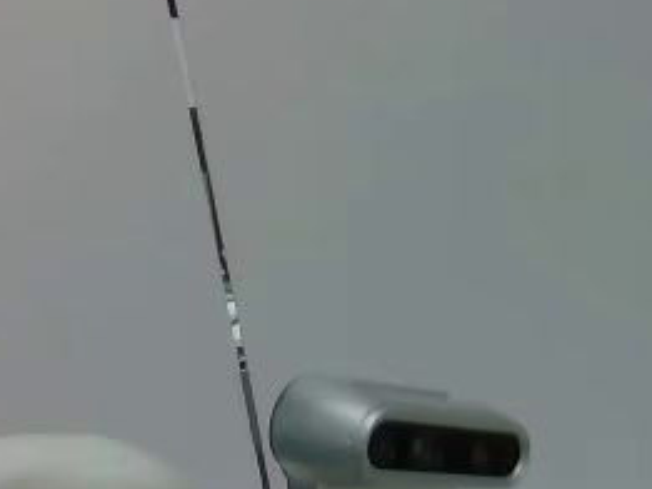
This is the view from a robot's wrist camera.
1. Which is closest to the camera between the surface at (211, 410) and the surface at (71, 452)?
The surface at (71, 452).
2. How far away does the surface at (650, 223) sit from the point where this was shot?
90.0 cm.
3. How far does the camera sit from the surface at (453, 125)?
88.2 cm.
